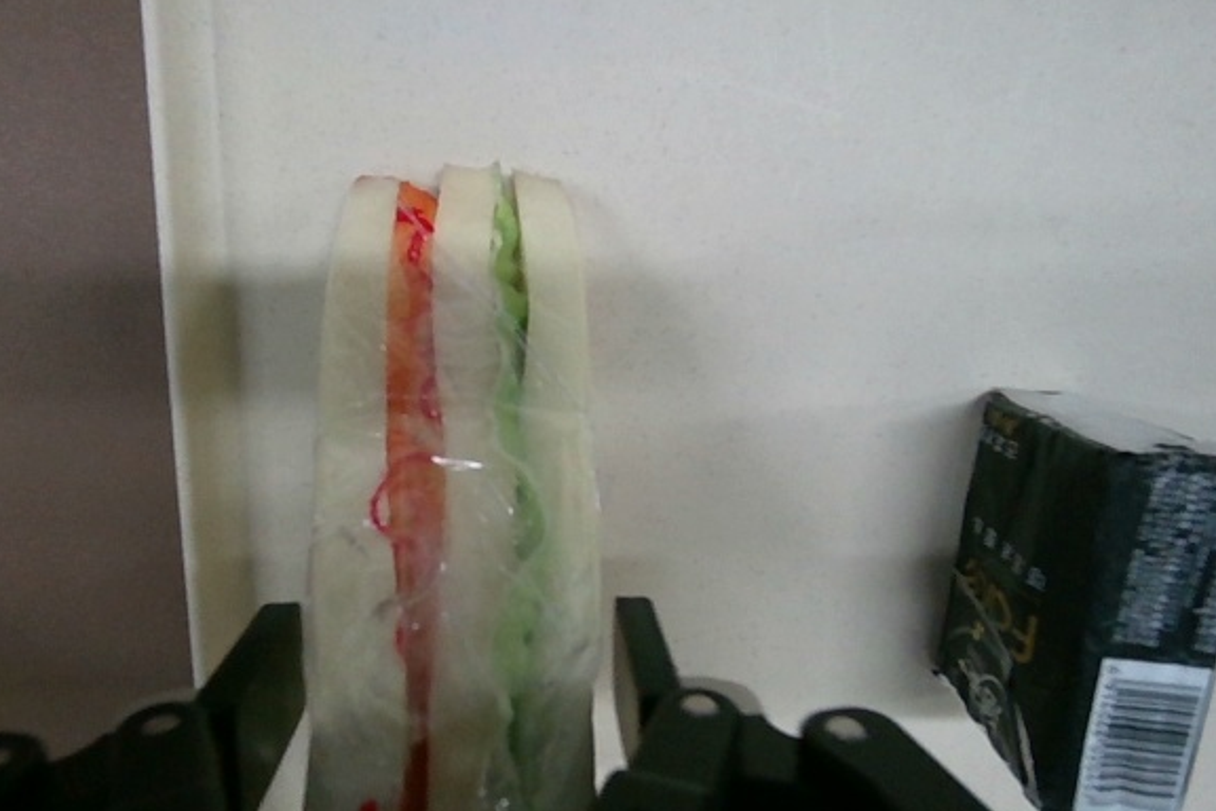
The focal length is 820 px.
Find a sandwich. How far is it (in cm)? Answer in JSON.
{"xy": [450, 630], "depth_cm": 12.7}
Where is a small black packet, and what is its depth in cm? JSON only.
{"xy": [1094, 581], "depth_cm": 14.6}
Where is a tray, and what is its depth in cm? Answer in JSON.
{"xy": [883, 112], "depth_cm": 18.3}
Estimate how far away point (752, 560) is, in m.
0.20
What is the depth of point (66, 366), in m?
0.20
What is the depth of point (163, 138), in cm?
17.9
